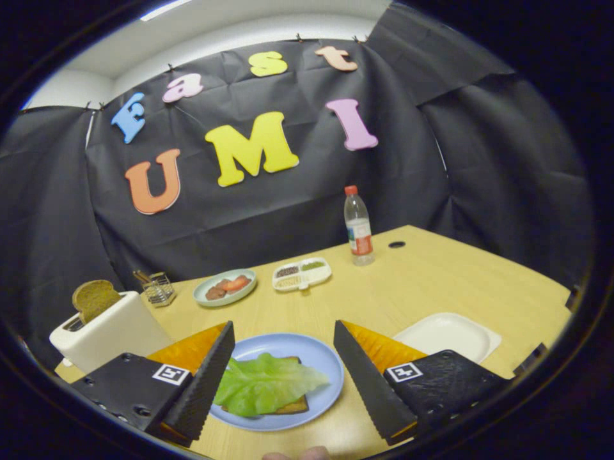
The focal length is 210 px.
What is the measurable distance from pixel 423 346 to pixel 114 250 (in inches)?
48.13

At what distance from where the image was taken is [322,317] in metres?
0.356

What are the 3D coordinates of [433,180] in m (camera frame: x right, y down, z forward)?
(0.637, -0.283, 0.859)

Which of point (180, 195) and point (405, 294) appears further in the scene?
point (180, 195)

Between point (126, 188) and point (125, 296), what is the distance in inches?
33.40

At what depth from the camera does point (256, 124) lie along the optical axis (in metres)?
0.785

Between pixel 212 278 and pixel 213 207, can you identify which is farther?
pixel 213 207

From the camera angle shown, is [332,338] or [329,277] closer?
[332,338]

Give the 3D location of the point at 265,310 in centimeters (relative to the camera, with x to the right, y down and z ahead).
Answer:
(-8.9, 20.5, 42.0)

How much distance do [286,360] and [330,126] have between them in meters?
0.953

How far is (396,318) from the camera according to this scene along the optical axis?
0.962 ft

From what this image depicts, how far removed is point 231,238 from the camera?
83.1cm

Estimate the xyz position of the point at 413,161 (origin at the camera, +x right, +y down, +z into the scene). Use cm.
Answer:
(52.6, -37.9, 85.6)

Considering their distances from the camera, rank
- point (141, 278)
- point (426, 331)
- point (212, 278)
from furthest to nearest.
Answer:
1. point (212, 278)
2. point (141, 278)
3. point (426, 331)

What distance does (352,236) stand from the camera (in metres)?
0.532

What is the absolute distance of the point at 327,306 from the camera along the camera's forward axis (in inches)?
15.33

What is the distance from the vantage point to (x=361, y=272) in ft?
1.643

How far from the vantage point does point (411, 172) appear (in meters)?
0.869

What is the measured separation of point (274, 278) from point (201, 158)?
0.680 metres

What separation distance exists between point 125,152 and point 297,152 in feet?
3.009

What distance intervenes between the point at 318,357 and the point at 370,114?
3.507 ft

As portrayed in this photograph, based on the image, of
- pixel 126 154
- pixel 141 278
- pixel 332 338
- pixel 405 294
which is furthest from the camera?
pixel 126 154

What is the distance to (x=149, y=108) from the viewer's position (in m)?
0.647
